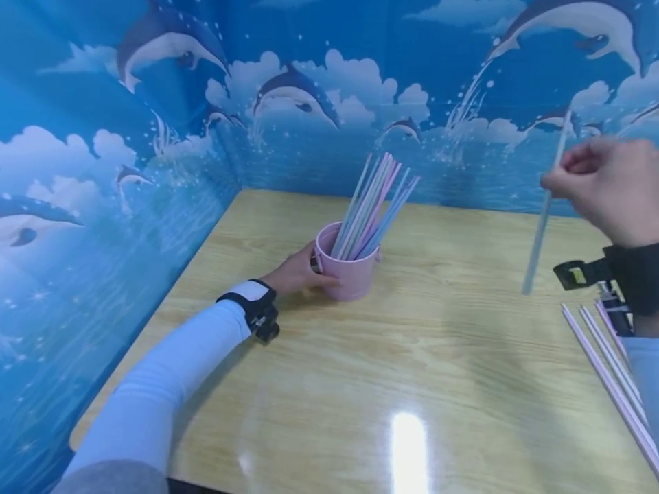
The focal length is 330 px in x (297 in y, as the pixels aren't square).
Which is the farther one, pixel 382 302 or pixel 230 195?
pixel 230 195

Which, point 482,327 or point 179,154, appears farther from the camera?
point 179,154

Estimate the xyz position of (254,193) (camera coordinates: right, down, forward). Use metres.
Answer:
(-0.178, -0.140, 0.767)

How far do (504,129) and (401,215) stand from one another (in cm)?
24.5

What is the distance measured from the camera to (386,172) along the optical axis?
0.461m

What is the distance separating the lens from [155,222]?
0.538 m

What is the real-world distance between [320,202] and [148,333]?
0.480m

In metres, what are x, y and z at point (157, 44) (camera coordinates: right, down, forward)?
(-0.237, -0.310, 0.444)

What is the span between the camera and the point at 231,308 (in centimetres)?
39.8

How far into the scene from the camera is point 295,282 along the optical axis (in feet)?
1.550

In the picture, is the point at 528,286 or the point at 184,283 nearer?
the point at 528,286

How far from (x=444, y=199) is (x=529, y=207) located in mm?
177

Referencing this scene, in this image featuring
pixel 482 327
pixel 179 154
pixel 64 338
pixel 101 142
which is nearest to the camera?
pixel 64 338

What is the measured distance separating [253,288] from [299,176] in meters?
0.374

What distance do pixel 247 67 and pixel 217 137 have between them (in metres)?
0.167

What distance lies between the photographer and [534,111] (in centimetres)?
49.8

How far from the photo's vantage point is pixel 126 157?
1.587ft

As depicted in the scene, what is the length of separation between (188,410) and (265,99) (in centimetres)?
53.9

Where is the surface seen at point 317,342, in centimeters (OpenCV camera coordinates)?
(-1.8, 15.7, 48.2)

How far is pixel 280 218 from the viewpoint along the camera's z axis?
0.733m

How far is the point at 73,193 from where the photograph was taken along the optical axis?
1.350ft

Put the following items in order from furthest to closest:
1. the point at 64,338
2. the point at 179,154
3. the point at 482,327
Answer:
the point at 179,154 > the point at 482,327 > the point at 64,338

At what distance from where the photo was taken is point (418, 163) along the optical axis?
2.027ft
